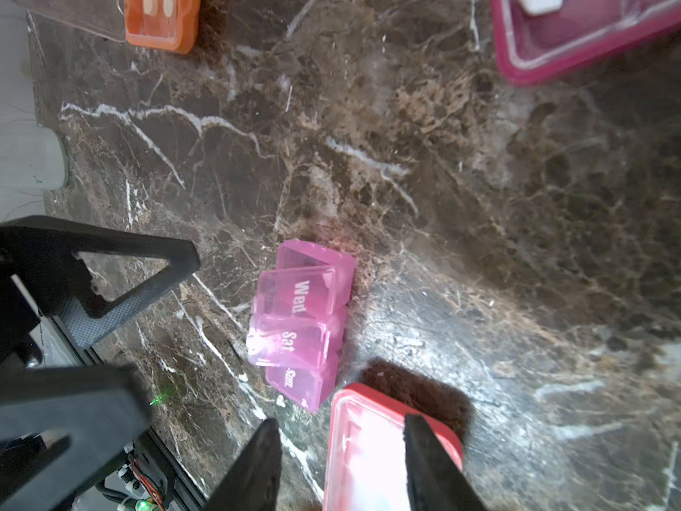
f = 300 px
What's the along-axis gap between the gripper tips and the orange pillbox at x=160, y=22?
Answer: Roughly 17.3 centimetres
What's the left-right separation from the fingertips to the orange pillbox at x=160, y=22?
Answer: Left 12.1 centimetres
How far vertically does the orange pillbox at x=160, y=22 sit from the gripper's forward line, in the gripper's own frame?
Answer: Up 13.2 centimetres
